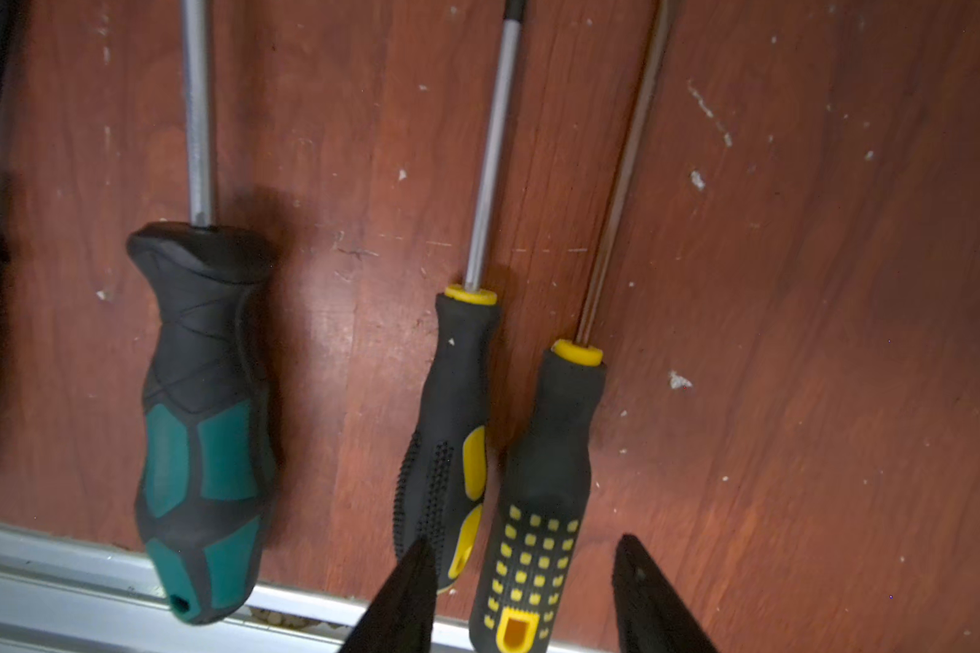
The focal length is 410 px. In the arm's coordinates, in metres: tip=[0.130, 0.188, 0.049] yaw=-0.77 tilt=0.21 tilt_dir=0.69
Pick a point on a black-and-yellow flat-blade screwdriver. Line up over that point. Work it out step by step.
Black-and-yellow flat-blade screwdriver: pixel (546, 478)
Spot straight below the gripper: (534, 508)
Offset right in the image ≈ 0.004 m
Offset up in the image ≈ 0.008 m
Image right, in the arm's axes = (cos(yaw), sin(yaw)) = (cos(-0.77), sin(-0.77)) = (0.718, -0.696)
Image up, in the arm's axes = (-sin(yaw), cos(yaw)) = (0.696, 0.718)
Move = offset right * image right + offset up * image up = 0.004 * (0.718, -0.696) + 0.008 * (0.696, 0.718) = (0.008, 0.003) m
Target = tip + move = (0.130, 0.188) + (0.008, 0.003) = (0.138, 0.191) m
Length of the move = sqrt(0.008^2 + 0.003^2) = 0.009 m
Lined up before moving (within 0.02 m)? 0.009 < 0.02, so yes
